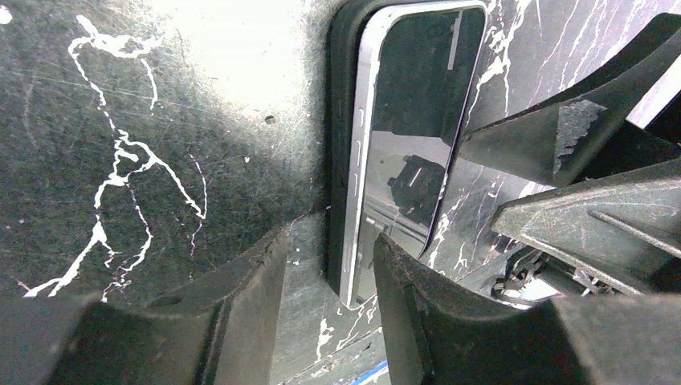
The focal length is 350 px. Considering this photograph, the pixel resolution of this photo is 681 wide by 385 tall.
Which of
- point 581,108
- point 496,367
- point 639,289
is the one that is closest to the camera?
point 496,367

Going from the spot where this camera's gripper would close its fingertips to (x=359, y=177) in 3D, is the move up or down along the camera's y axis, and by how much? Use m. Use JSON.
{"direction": "up", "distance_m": 0.025}

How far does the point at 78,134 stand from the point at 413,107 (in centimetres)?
11.1

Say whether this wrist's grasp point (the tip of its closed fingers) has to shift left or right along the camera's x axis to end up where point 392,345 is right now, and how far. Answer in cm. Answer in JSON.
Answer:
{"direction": "right", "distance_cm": 1.9}

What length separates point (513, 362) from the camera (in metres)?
0.040

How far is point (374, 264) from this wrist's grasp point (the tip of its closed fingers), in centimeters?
2.4

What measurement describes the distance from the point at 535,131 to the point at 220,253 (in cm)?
17.4

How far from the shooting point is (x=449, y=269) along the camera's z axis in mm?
295

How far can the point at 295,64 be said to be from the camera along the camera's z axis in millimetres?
117

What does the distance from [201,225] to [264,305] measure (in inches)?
1.72

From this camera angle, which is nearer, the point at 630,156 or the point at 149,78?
the point at 149,78

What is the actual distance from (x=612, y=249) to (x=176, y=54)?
180 millimetres

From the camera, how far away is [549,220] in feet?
0.465

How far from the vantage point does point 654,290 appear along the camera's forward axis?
144mm

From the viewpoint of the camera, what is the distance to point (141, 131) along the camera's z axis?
0.100 m

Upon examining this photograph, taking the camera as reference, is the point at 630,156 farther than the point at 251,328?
Yes

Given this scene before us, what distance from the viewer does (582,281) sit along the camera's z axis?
1.324 feet

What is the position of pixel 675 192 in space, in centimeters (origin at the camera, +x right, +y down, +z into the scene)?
(12.8, -0.1, 12.8)

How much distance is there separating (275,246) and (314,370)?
0.515 ft

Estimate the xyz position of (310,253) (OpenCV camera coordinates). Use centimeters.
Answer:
(-1.2, 2.9, 17.3)

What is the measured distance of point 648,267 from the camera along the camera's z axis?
147 millimetres

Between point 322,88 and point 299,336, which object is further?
point 299,336

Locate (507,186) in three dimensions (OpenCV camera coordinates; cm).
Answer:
(13.9, -0.8, 27.8)

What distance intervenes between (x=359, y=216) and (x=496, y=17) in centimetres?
11.9

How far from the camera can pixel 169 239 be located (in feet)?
0.401

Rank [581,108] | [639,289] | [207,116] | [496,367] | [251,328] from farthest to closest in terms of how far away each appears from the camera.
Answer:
1. [581,108]
2. [639,289]
3. [207,116]
4. [251,328]
5. [496,367]

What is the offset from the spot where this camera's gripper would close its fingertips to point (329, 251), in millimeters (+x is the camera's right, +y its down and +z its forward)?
(0, 10, 26)
